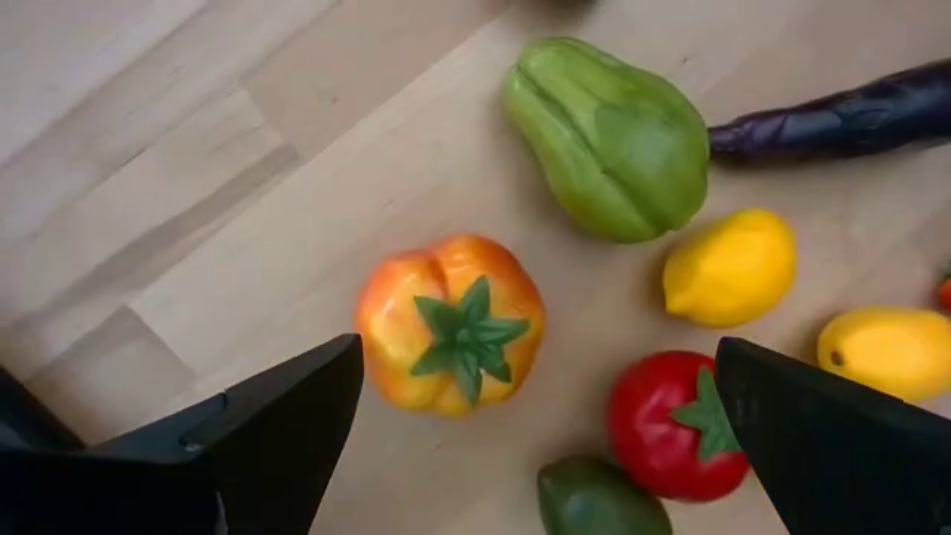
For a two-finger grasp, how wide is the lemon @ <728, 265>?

I'd put it at 4.7 cm.

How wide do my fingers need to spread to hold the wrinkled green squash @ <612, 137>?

Just about 6.5 cm.

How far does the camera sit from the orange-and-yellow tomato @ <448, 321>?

I'd say 18.0 cm.

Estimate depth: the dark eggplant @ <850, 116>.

Estimated at 22.1 cm.

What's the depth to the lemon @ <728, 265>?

That's 21.8 cm.

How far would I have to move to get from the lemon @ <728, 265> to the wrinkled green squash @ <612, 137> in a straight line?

Just about 8.2 cm.

